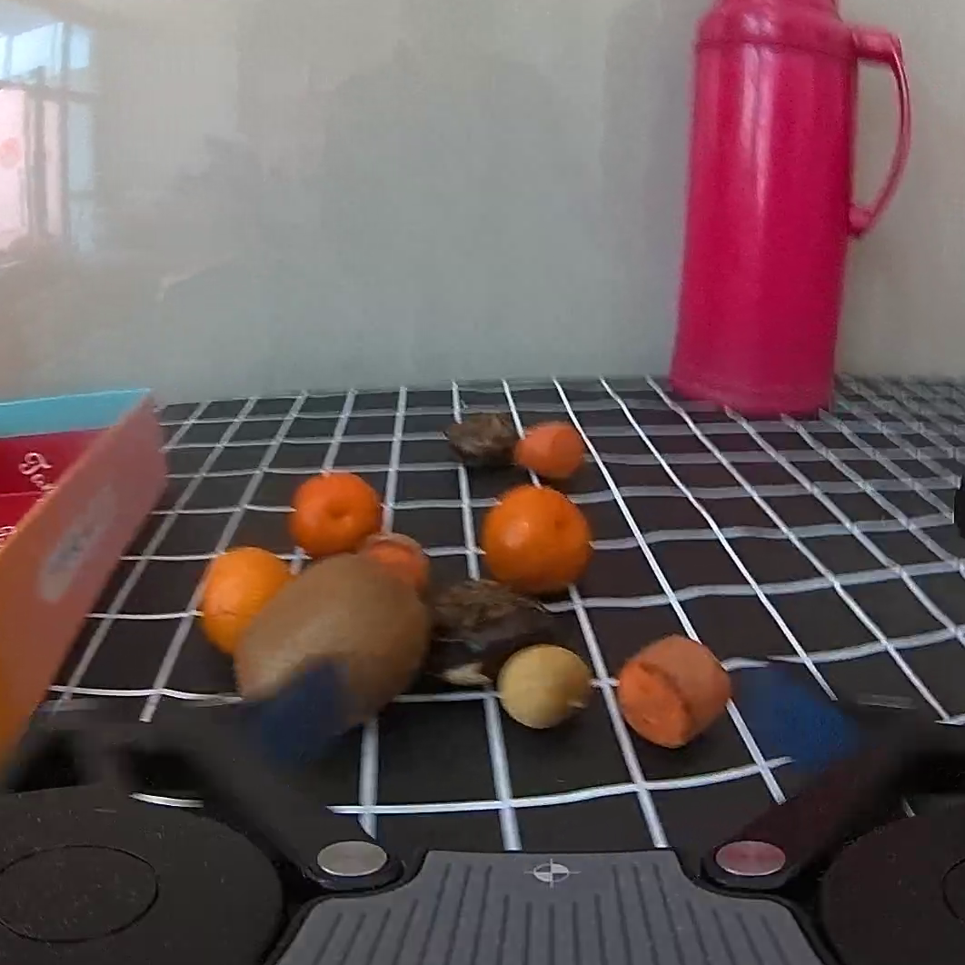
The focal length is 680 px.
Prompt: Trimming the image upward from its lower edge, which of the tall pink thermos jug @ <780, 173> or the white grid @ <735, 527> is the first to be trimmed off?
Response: the white grid

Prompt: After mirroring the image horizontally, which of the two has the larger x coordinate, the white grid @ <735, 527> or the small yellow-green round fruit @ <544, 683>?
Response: the small yellow-green round fruit

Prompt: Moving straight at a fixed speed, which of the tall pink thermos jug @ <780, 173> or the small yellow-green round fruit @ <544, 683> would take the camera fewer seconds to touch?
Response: the small yellow-green round fruit

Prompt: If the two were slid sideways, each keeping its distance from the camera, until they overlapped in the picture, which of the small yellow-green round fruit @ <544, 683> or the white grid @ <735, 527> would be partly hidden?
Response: the white grid

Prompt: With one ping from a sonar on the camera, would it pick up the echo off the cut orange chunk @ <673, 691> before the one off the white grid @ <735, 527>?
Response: yes

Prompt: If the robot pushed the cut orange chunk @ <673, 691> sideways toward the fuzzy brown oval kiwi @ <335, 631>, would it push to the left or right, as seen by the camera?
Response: left

